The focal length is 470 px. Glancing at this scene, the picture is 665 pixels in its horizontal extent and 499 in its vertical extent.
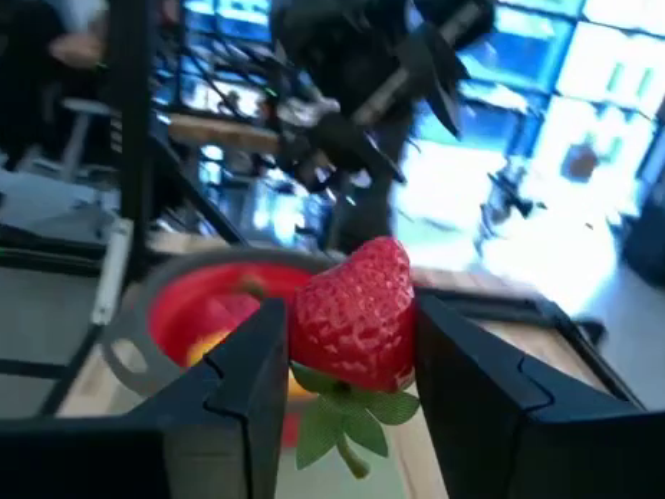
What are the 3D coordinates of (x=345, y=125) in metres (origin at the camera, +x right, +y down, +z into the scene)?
(0.009, -0.087, 0.328)

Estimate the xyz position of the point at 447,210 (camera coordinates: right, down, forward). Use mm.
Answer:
(918, -313, 3790)

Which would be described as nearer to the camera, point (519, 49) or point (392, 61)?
point (392, 61)

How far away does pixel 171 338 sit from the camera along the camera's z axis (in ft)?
1.117

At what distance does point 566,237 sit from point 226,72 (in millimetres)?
3035

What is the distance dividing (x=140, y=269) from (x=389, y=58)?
52.5 centimetres

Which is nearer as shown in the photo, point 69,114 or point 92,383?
point 92,383

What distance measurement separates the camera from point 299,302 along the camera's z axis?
10.4 centimetres

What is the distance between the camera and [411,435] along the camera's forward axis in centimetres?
55.8

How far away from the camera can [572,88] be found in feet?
13.944

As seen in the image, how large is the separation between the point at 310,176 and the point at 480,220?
3232 millimetres

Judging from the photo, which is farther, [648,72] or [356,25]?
[648,72]

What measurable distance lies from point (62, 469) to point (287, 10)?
1.054 ft

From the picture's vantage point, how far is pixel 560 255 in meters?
3.445

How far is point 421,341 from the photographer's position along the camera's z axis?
98mm

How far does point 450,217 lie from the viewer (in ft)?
12.090

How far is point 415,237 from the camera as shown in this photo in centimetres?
329.3

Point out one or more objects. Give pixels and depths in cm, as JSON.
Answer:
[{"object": "red strawberry", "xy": [358, 328], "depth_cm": 9.7}]
